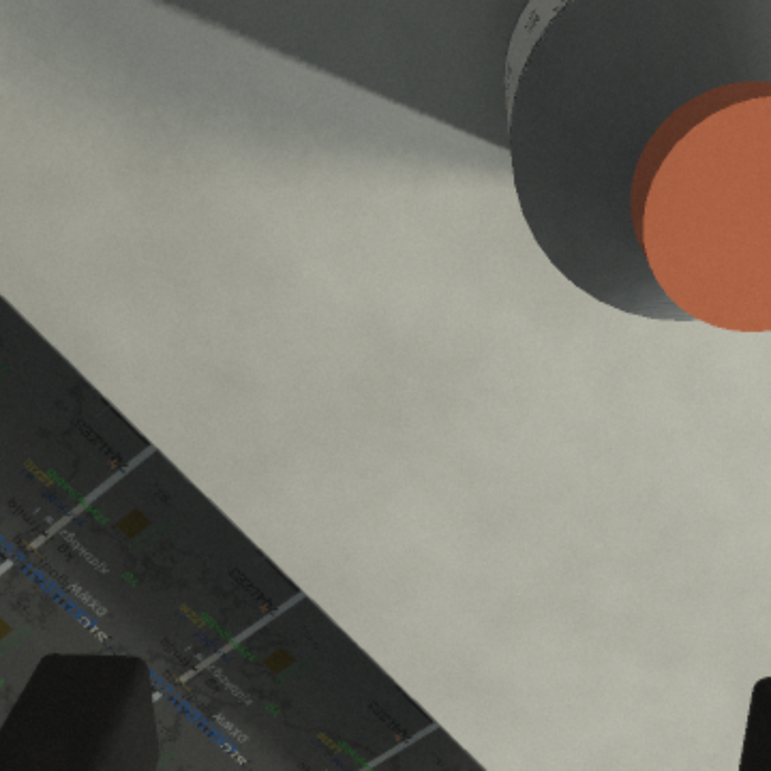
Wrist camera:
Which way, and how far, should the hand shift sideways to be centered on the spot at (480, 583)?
Right: 9 mm.
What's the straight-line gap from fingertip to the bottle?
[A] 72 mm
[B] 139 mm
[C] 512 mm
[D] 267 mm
[A] 72 mm
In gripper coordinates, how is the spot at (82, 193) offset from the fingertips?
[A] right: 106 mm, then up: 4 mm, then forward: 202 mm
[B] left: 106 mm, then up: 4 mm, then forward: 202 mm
[B] left: 106 mm, then up: 4 mm, then forward: 202 mm
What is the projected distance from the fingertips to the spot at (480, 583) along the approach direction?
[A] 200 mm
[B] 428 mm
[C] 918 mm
[A] 200 mm
